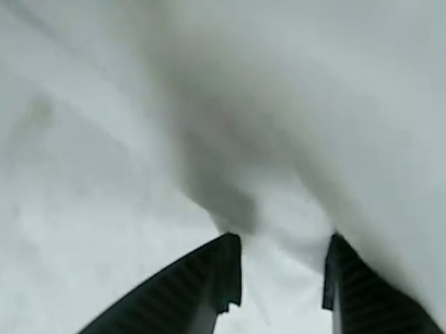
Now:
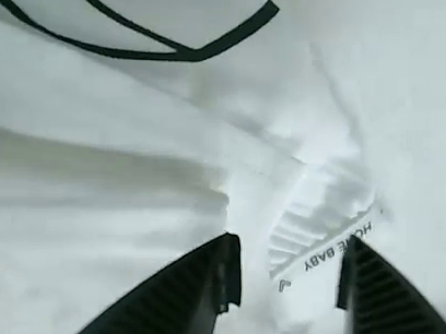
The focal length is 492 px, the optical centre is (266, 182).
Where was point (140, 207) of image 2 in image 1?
[443, 94]
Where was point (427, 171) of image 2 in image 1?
out of view
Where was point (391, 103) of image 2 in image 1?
out of view
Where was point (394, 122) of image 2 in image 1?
out of view
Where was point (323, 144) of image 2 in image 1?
out of view
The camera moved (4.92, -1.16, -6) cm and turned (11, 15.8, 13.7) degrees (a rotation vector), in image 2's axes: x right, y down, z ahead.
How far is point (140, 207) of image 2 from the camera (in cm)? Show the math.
Same point in image 1: (443, 94)
Lens distortion: small
Corrected for the turn = (443, 94) rotated by (-11, -15.8, -13.7) degrees = (286, 170)
Disparity in x = 286 - 140 = 146 px
Pixels from centre = 286 - 266 = 20 px
Depth = (focal length * move right - pixels from centre * move ahead) / disparity = (492 * 4.92 - 20 * (-6)) / 146 = (2420.64 - (-120)) / 146 = 2540.64 / 146 = 17.4 cm
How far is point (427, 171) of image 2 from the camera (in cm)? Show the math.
Same point in image 1: out of view, so can't triangulate
Estimated depth ≈ 19.4 cm
